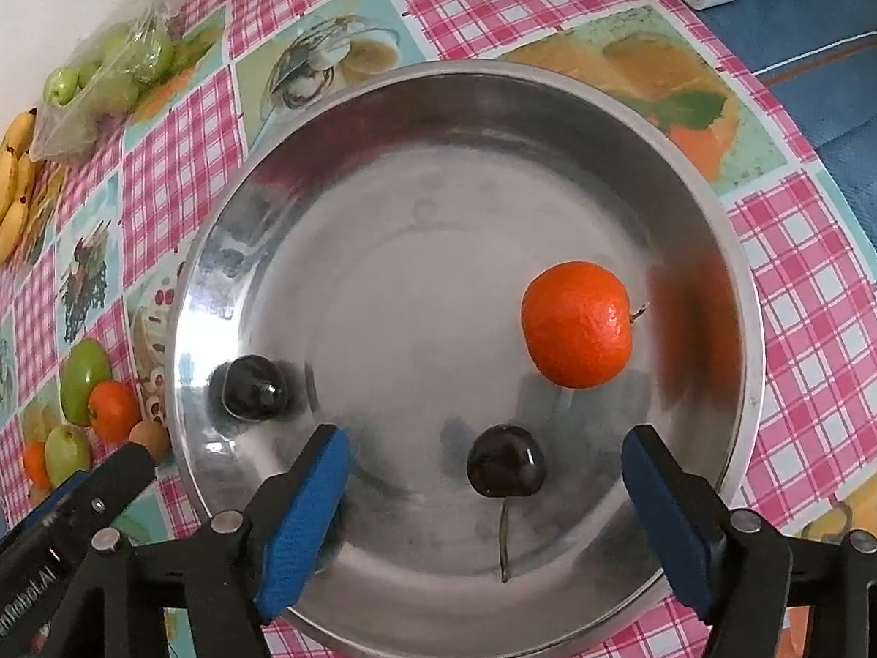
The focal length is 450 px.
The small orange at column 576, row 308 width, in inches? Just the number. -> 1.3
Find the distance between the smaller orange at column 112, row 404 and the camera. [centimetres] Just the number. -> 18.4
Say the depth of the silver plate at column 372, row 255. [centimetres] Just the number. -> 18.8
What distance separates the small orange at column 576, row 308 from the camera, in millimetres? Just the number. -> 129
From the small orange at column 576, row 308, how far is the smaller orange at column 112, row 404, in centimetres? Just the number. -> 24.6
